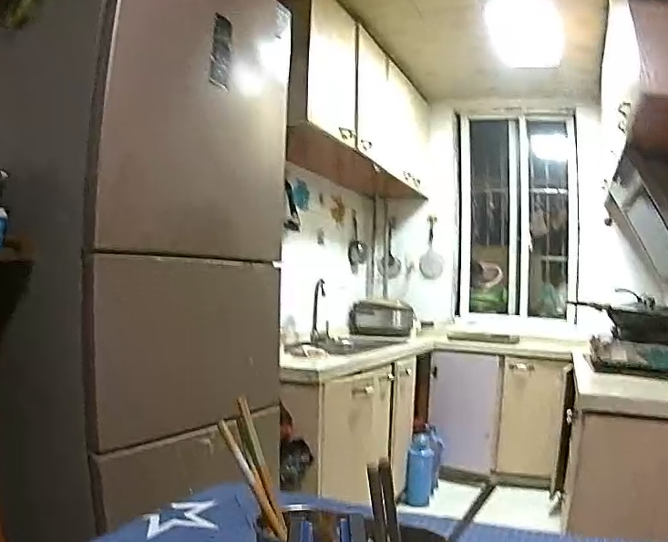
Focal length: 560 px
How much distance separates the camera from point <424, 258>? 3.57 m.
Quick one: depth of point <407, 5>? 2.34 m.
Estimate the distance between the camera and point <213, 115>. 1.14 m.
how far away is point <391, 150> from the camera in this shot 2.85 m.
how far away is point <413, 354> from the camera in this shot 2.74 m.
Could you estimate how far point <561, 419> is from the camera? 2.69 m.
Compute the depth of point <426, 496> in camera coordinates. 2.63 m.
